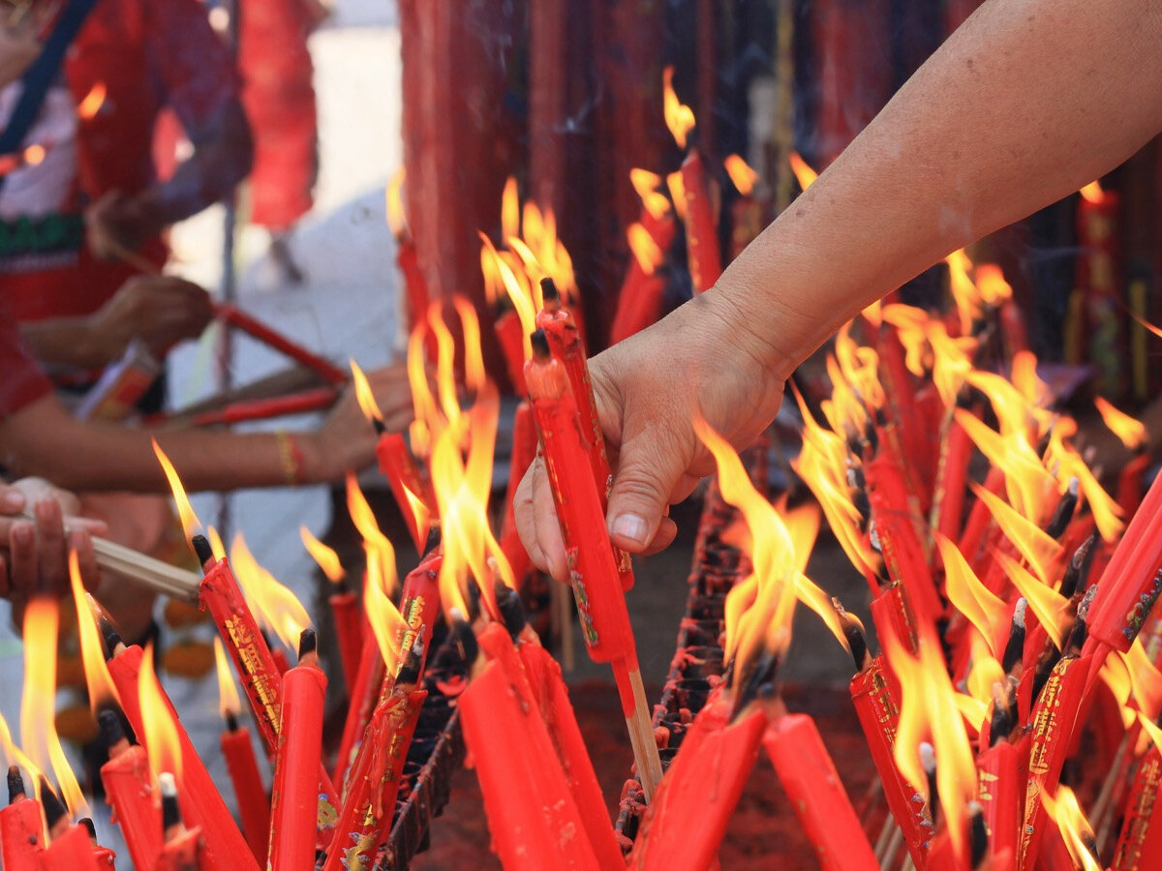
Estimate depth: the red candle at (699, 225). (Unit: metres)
The camera is 1.582m from the red candle at (699, 225).
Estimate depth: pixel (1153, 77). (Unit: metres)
The camera is 1.156m from pixel (1153, 77).
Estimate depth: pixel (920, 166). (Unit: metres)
The camera is 1.161m from pixel (920, 166).
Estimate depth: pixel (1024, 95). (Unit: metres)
The camera is 1.148m from pixel (1024, 95).
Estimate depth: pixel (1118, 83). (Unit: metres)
The camera is 1.148m from pixel (1118, 83).
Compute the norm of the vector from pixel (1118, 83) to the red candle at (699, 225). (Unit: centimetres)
Around 48.9cm.
